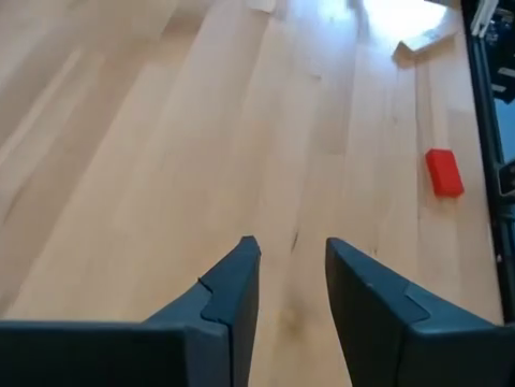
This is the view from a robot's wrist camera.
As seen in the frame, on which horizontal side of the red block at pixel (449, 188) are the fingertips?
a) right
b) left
b
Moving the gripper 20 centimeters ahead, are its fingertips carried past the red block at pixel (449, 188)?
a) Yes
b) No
b
